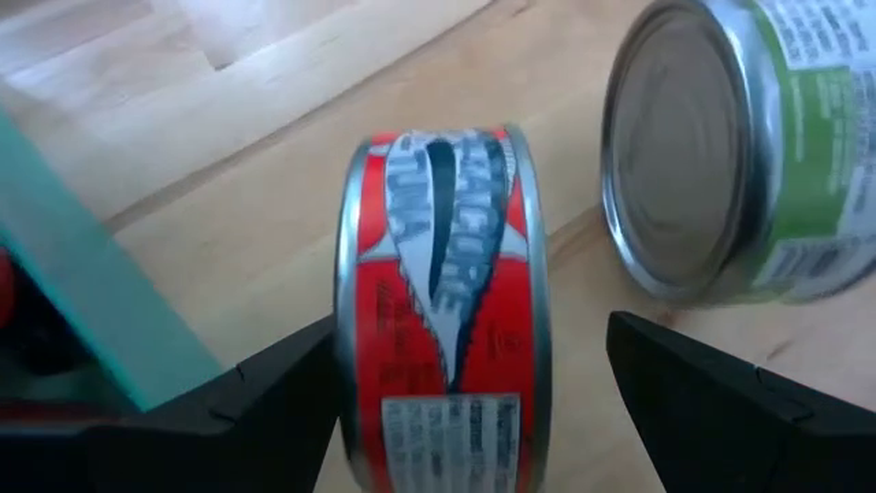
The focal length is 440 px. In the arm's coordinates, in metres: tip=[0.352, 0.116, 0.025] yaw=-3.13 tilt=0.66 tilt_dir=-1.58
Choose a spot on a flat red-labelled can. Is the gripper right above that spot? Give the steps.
Flat red-labelled can: at (445, 296)
Where the gripper would land: (482, 328)
Offset right in the picture ≈ -0.010 m
Offset up in the picture ≈ 0.000 m
Picture right, in the arm's axes = (cos(yaw), sin(yaw)) = (cos(-3.13), sin(-3.13)) = (-1.000, -0.012)
Picture up, in the arm's axes = (-sin(yaw), cos(yaw)) = (0.012, -1.000)
Move = offset right × picture right + offset up × picture up = -0.010 × (-1.000, -0.012) + 0.000 × (0.012, -1.000) = (0.010, 0.000) m
New position = tip + move = (0.352, 0.116) + (0.010, 0.000) = (0.362, 0.116) m
Distance to move = √(0.010² + 0.000²) = 0.010 m
Lined up (within 0.02 m)? 0.010 < 0.02, so yes
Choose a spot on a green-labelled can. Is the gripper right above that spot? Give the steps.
Green-labelled can: at (741, 151)
Where the gripper would land: (482, 328)
Offset right in the picture ≈ 0.052 m
Offset up in the picture ≈ 0.032 m
Picture right, in the arm's axes = (cos(yaw), sin(yaw)) = (cos(-3.13), sin(-3.13)) = (-1.000, -0.012)
Picture up, in the arm's axes = (-sin(yaw), cos(yaw)) = (0.012, -1.000)
Move = offset right × picture right + offset up × picture up = 0.052 × (-1.000, -0.012) + 0.032 × (0.012, -1.000) = (-0.052, -0.033) m
New position = tip + move = (0.352, 0.116) + (-0.052, -0.033) = (0.300, 0.083) m
Distance to move = √((-0.052)² + (-0.033)²) = 0.062 m
Lined up (within 0.02 m)? 0.062 ≥ 0.02, so no
